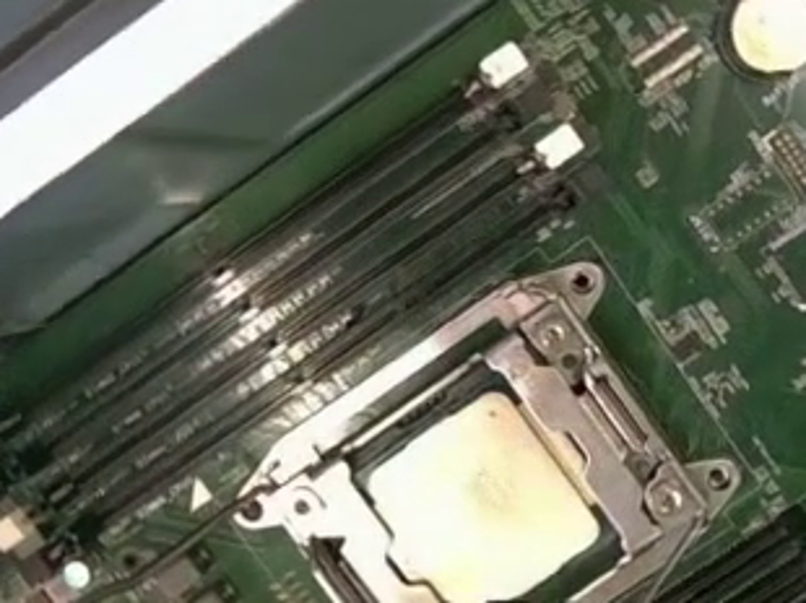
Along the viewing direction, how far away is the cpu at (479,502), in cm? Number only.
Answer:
23.8
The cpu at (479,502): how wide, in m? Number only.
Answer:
0.045
